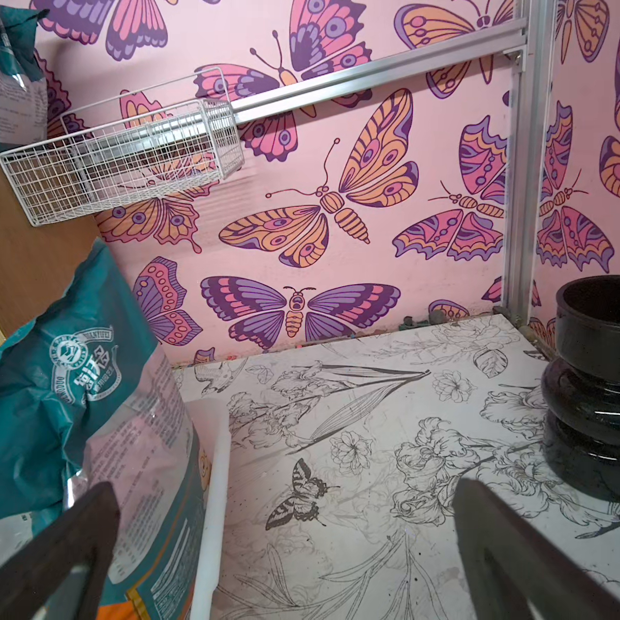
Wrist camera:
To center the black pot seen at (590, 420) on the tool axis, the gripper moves 27 cm to the right and 14 cm down.
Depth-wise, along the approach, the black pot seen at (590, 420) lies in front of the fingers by 17 cm.
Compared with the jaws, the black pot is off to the right.
